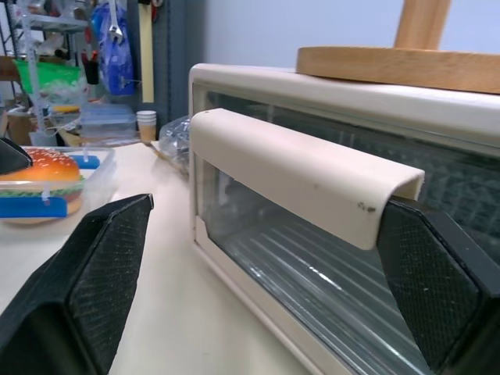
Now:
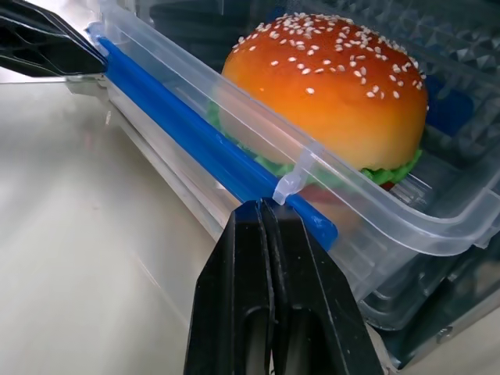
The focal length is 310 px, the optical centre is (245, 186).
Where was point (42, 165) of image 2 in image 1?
[160, 308]
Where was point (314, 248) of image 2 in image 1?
on the gripper
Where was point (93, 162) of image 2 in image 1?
[197, 301]
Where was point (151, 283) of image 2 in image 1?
out of view
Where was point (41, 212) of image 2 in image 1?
[165, 352]
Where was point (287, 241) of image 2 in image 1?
on the gripper
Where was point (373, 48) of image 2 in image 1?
moved
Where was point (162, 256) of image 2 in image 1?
out of view
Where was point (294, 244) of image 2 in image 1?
on the gripper
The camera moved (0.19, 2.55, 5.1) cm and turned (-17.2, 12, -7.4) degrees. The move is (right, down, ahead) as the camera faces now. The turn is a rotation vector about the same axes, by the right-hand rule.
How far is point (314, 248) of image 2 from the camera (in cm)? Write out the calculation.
In image 1: it moves with the camera, so can't triangulate
Depth by eye ≈ 7.1 cm
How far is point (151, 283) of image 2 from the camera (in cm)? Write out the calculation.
In image 1: out of view, so can't triangulate
Depth by eye ≈ 16.0 cm
